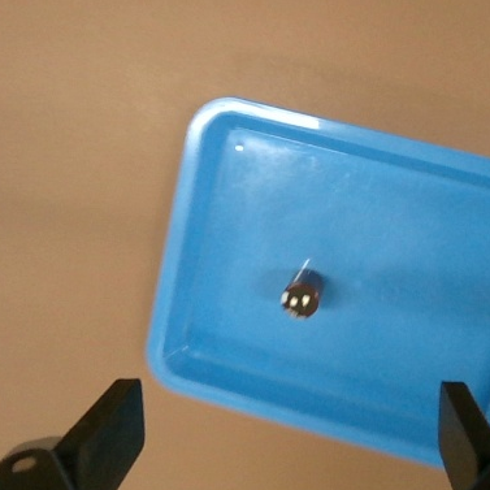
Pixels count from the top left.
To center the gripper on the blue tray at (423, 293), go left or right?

Confirmed: right.

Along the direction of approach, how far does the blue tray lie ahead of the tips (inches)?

Estimated 10.8 inches.

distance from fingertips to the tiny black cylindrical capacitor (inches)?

9.4 inches, roughly.

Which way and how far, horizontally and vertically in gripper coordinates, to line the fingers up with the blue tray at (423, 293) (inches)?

It's 3.8 inches right and 1.1 inches down.

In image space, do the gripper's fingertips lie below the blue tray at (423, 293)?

Yes.

